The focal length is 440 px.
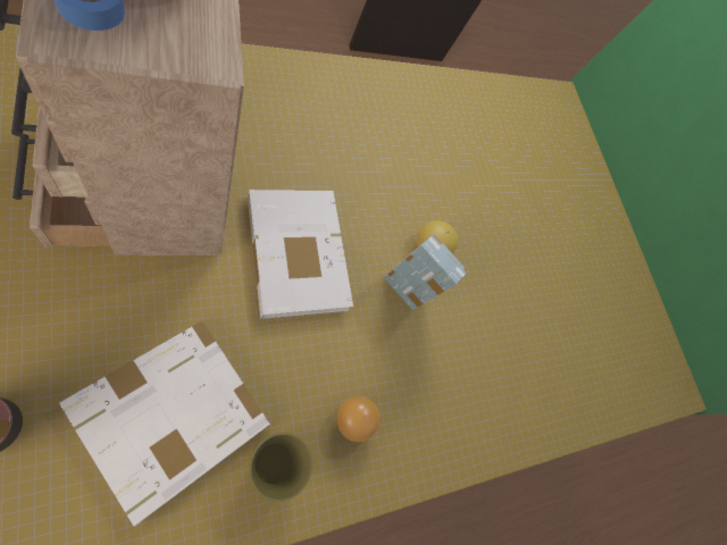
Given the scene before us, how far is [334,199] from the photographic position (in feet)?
2.810

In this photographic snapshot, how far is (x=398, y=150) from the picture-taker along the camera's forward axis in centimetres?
99.4

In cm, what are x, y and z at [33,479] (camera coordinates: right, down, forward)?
(-44.2, 27.8, 58.4)

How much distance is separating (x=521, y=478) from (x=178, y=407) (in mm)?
1531

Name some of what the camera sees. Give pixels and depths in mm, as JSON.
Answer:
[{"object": "cup", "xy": [281, 467], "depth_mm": 688}, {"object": "box", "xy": [426, 273], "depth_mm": 760}, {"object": "book", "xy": [298, 253], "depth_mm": 791}]

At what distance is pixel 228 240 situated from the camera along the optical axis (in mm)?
788

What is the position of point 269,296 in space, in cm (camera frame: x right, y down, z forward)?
(-16.0, 4.2, 74.6)

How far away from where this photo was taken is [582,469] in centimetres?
183.0

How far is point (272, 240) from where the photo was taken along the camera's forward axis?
0.783 metres

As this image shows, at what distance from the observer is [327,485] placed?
2.316 ft

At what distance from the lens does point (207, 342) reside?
2.275 feet

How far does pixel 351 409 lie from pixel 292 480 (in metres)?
0.136

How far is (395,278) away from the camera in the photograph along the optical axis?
2.757 feet

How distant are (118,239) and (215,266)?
0.515 feet

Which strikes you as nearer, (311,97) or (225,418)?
(225,418)

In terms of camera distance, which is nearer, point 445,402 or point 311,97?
point 445,402

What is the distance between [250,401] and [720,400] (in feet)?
3.509

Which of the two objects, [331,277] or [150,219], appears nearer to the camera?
[150,219]
